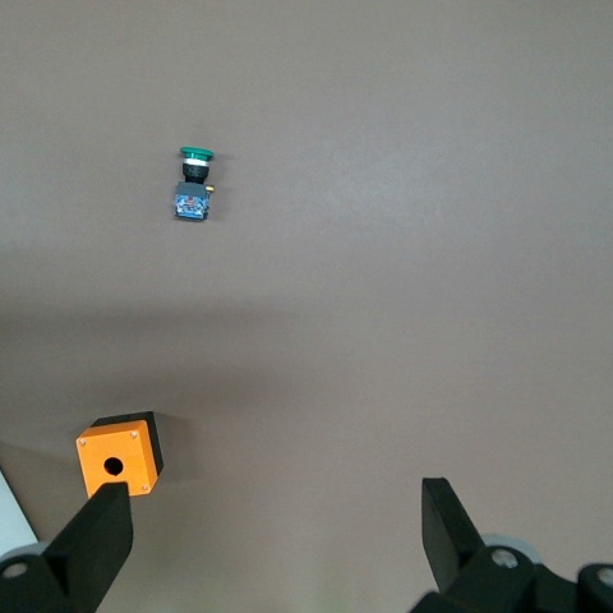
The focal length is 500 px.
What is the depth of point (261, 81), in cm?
56.6
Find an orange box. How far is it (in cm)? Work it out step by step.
Location: (115, 452)
Edges: (80, 464), (160, 454)
Size in pixels = sqrt((160 - 80)^2 + (464 - 454)^2) = 81 px
Actual size: about 9.0 cm
Distance = focal length * actual size / size in pixels = 500 * 9.0 / 81 = 55.6 cm
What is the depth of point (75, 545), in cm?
11.5
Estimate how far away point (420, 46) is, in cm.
56.7
